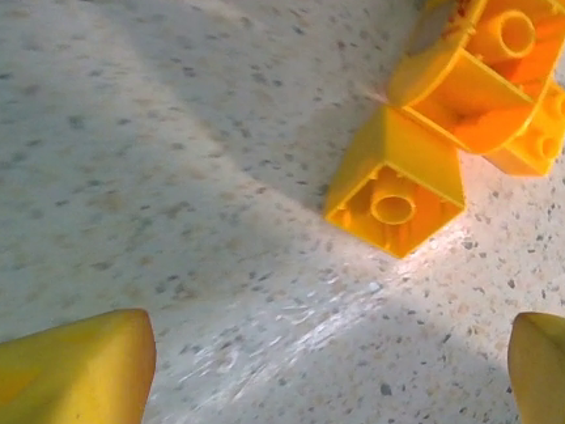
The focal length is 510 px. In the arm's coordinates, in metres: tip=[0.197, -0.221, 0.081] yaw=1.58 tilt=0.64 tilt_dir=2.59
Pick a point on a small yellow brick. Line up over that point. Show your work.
Small yellow brick: pixel (395, 186)
Where the gripper would land: (248, 273)
Offset right in the picture ≈ 0.038 m
Offset up in the picture ≈ 0.028 m
Picture right, in the arm's axes = (cos(yaw), sin(yaw)) = (cos(1.58), sin(1.58)) = (-0.009, 1.000)
Picture up, in the arm's axes = (-sin(yaw), cos(yaw)) = (-1.000, -0.009)
Move = offset right × picture right + offset up × picture up = 0.038 × (-0.009, 1.000) + 0.028 × (-1.000, -0.009) = (-0.028, 0.038) m
New position = tip + move = (0.197, -0.221) + (-0.028, 0.038) = (0.169, -0.183) m
Length of the move = √((-0.028)² + 0.038²) = 0.047 m
Lined up before moving (within 0.02 m)? 0.047 ≥ 0.02, so no
